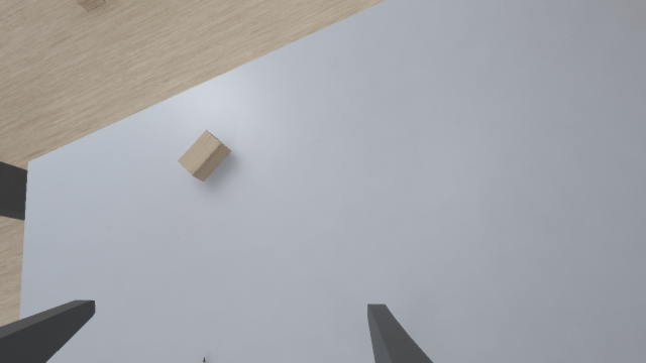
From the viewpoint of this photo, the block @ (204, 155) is 349 millimeters away.
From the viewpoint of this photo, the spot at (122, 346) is 328 millimeters away.
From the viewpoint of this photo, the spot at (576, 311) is 246 millimeters away.
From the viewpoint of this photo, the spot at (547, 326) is 248 millimeters away.
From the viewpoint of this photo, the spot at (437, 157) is 309 millimeters away.
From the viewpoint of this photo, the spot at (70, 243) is 385 millimeters away.
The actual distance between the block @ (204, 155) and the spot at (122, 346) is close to 202 millimeters.
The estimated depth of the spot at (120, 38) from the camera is 1907 millimeters.
